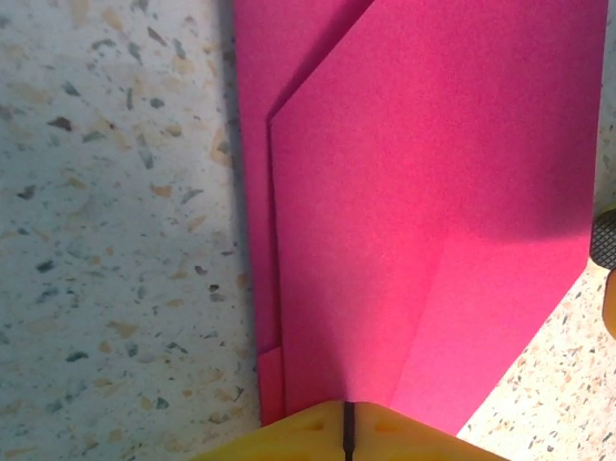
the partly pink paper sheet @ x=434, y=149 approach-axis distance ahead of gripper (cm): 2.3
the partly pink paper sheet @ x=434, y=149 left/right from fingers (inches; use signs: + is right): 0.7
